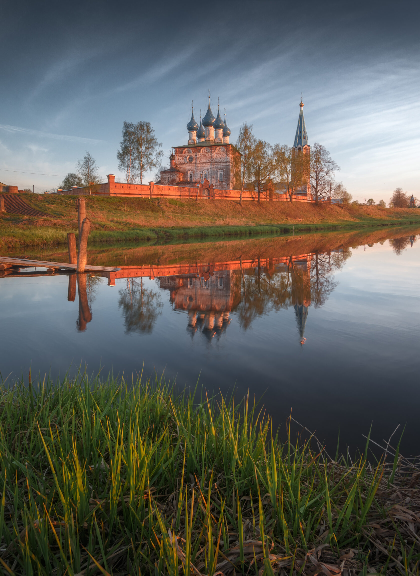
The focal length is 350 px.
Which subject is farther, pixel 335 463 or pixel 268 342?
pixel 268 342

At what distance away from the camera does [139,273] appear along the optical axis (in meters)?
13.1

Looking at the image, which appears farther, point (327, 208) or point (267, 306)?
point (327, 208)

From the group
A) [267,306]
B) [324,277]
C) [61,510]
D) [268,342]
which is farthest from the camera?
[324,277]

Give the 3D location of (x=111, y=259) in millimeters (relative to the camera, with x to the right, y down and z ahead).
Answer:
(-4720, -1376, 16891)

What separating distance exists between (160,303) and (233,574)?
7.64 m

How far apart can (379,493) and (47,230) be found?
78.5 ft

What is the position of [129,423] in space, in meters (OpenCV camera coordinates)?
(-0.54, 0.91, 2.38)

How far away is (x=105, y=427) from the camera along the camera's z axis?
2.40 m

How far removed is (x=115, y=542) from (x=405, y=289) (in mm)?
10286

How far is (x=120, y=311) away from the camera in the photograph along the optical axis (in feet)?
26.8

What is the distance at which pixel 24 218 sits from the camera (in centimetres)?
2445

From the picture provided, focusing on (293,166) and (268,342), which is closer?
(268,342)

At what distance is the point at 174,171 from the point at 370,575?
64174 mm

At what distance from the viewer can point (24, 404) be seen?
9.00 feet

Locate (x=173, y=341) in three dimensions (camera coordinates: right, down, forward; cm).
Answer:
(-62, 90, 596)

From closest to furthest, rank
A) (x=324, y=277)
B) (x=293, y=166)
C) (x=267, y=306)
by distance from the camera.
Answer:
1. (x=267, y=306)
2. (x=324, y=277)
3. (x=293, y=166)

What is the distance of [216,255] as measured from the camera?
18.5 metres

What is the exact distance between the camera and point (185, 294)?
980 centimetres

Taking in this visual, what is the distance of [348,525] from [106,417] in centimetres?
159

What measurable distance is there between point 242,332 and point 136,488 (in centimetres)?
475

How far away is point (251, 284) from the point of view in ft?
36.1

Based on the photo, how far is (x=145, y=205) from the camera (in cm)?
4166
